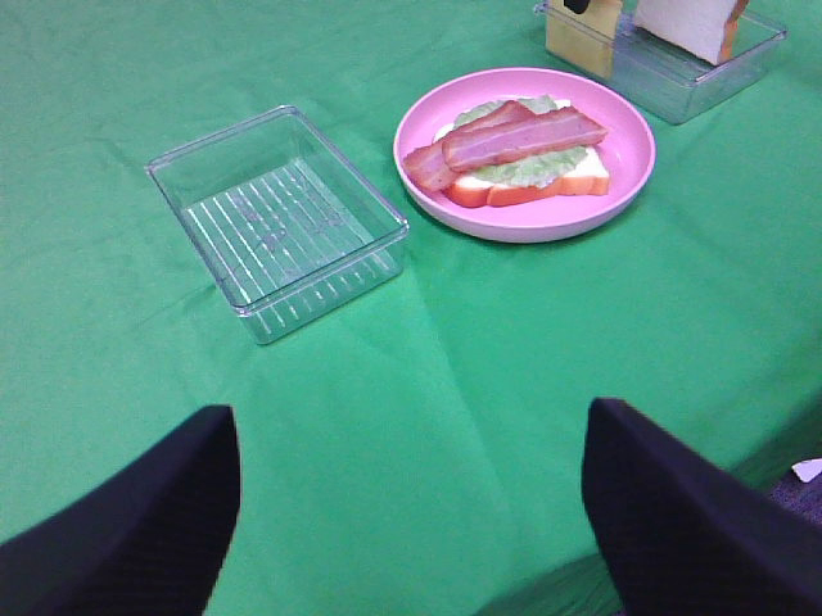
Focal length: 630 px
Physically, the bent reddish-brown bacon strip seen at column 560, row 128 is about 13.3 cm in length.
Between the plate seen at column 552, row 218 and the bent reddish-brown bacon strip seen at column 560, row 128, the distance is 8.2 cm.
The plate sits 49.9 cm from the camera.
